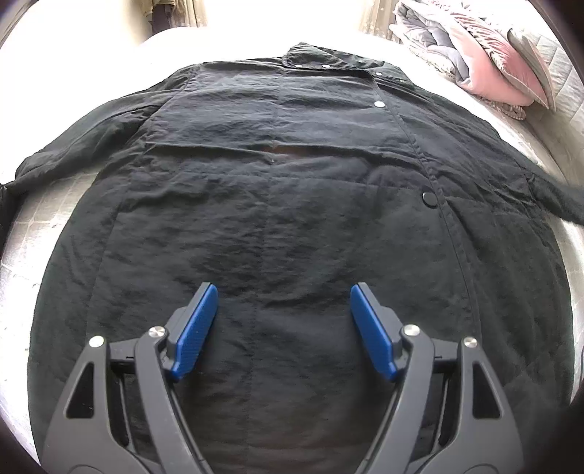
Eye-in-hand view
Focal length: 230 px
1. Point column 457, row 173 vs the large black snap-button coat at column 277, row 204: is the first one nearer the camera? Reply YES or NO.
NO.
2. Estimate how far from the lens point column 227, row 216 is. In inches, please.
5.5
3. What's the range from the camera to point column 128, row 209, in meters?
0.136
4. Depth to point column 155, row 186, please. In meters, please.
0.147
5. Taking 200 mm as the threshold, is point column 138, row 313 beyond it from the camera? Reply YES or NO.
NO.
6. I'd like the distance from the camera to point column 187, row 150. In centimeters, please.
16.7
